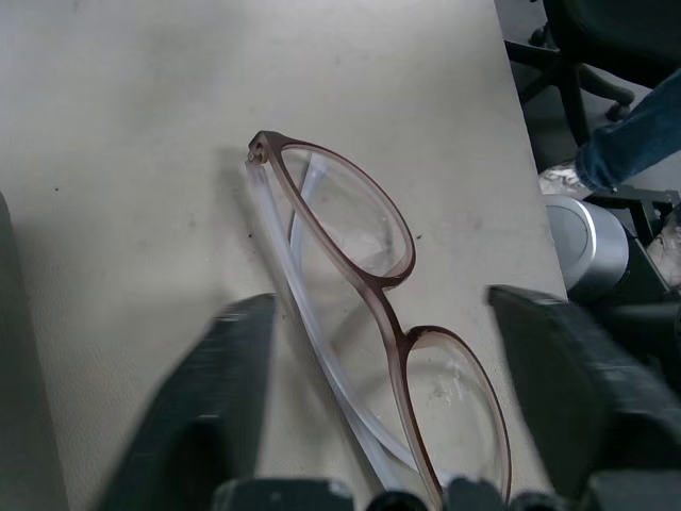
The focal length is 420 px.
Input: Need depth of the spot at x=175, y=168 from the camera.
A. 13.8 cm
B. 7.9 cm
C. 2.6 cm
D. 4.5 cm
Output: A
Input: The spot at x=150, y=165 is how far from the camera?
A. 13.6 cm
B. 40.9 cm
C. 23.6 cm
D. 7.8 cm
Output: A
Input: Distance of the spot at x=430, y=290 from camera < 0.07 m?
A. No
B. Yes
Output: A
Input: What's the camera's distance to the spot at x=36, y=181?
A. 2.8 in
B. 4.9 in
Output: B
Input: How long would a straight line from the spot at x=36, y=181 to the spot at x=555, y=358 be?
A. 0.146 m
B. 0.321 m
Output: A
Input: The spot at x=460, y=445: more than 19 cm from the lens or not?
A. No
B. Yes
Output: A
